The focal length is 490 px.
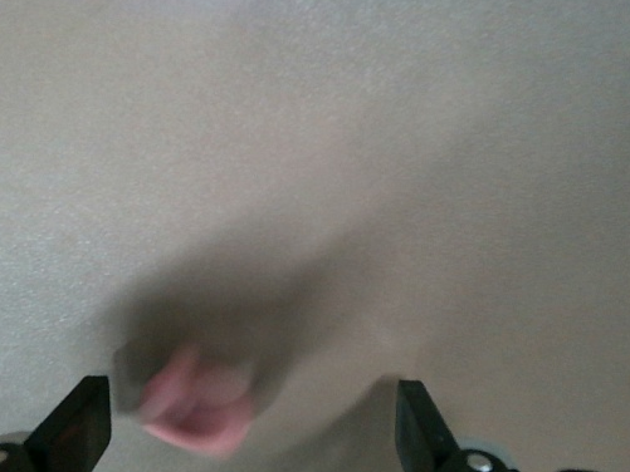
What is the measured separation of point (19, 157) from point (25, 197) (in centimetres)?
1.2

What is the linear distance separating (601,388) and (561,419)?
1.6cm

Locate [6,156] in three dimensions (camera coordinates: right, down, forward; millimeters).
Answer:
(-88, -23, 132)

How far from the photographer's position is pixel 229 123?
0.135 m

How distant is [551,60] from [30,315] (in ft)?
0.556

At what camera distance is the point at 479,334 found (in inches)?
6.10

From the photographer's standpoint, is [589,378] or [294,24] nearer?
[294,24]

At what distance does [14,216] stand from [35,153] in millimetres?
20

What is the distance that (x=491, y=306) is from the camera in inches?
6.03

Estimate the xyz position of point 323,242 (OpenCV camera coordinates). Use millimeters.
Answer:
(2, 2, 145)

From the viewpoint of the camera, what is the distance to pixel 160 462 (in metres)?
0.156

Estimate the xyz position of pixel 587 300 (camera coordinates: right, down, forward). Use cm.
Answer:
(8.4, 2.0, 15.5)

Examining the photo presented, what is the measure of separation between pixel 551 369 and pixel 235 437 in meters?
0.102

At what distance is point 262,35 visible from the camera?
5.17 inches

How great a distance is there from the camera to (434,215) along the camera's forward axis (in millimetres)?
146

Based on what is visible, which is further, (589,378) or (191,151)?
(589,378)

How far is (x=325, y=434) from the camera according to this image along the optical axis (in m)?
0.158

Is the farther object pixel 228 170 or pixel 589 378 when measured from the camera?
pixel 589 378

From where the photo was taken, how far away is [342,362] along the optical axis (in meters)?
0.153

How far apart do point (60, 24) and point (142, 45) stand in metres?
0.023

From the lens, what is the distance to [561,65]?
140 mm
